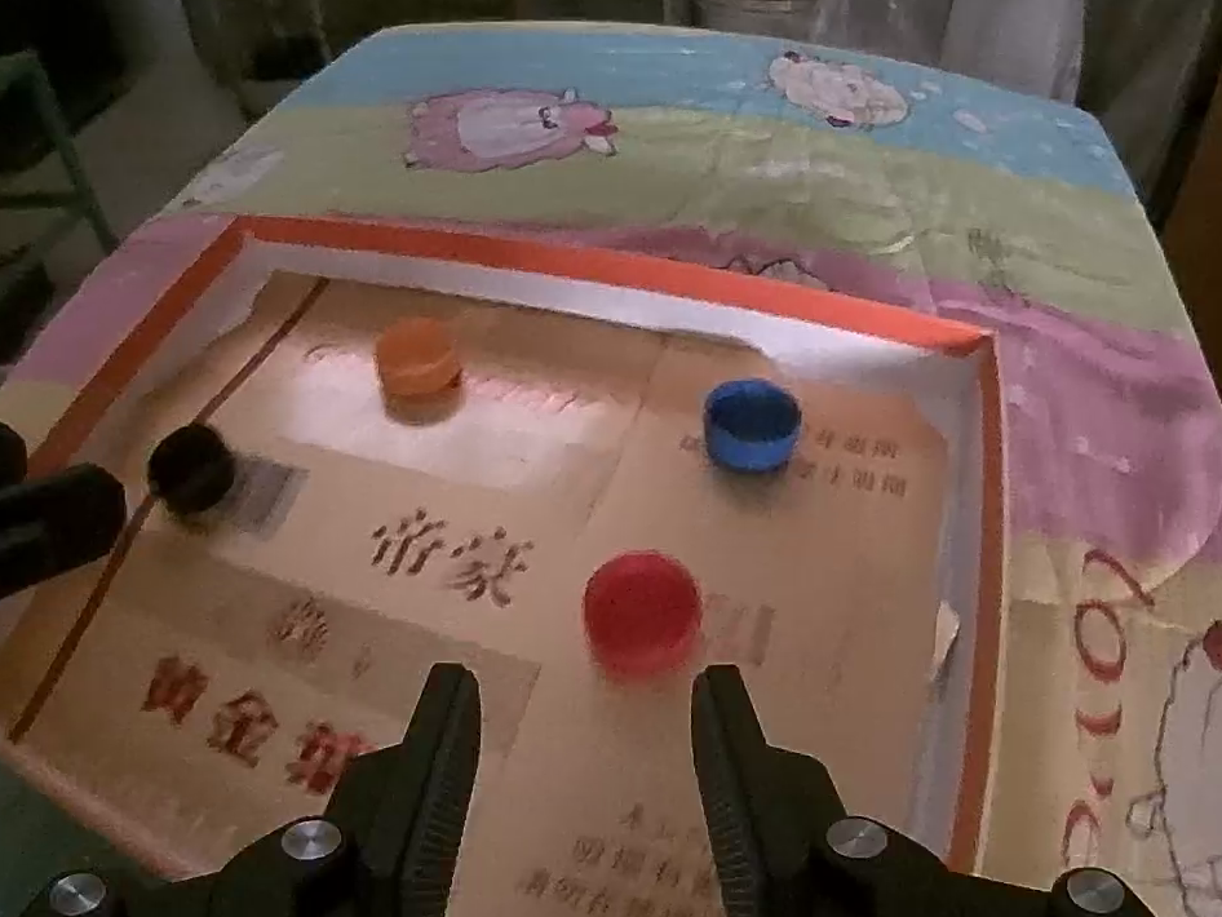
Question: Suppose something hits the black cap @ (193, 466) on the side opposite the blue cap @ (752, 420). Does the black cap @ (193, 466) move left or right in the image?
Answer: right

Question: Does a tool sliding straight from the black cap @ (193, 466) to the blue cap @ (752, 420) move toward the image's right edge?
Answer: yes

